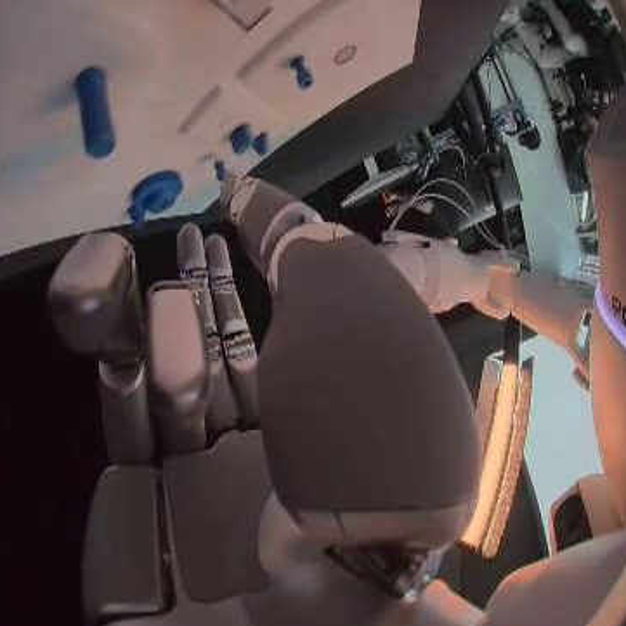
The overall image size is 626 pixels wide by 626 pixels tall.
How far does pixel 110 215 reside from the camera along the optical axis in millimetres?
194

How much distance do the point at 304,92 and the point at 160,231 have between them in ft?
1.04

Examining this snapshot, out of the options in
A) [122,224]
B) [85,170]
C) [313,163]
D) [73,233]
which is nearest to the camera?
[85,170]

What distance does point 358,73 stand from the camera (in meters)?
0.20

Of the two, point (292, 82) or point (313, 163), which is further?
point (313, 163)

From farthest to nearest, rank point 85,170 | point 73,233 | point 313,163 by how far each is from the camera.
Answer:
point 313,163
point 73,233
point 85,170

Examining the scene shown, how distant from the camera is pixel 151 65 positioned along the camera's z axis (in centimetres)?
8.4

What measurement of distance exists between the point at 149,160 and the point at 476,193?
161.7 centimetres

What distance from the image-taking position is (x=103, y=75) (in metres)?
0.06

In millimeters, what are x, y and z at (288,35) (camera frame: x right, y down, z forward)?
(-12, -154, 117)

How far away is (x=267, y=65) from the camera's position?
13.5 centimetres

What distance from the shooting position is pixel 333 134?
0.35 meters

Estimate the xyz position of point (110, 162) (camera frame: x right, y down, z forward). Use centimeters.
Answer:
(-16.2, -9.7, 12.6)

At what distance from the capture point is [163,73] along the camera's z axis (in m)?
0.10

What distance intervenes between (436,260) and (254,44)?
15.07 inches

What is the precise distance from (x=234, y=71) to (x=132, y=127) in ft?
0.28

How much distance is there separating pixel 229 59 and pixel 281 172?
0.30 metres

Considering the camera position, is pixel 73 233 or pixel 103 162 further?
pixel 73 233

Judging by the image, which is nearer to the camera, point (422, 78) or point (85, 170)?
point (85, 170)

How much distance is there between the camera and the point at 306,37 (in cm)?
12.3

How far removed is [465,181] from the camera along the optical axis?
1206 millimetres

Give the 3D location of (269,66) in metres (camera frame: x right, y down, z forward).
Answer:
(-0.029, -0.151, 0.137)

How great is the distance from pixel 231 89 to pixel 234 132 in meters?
0.05
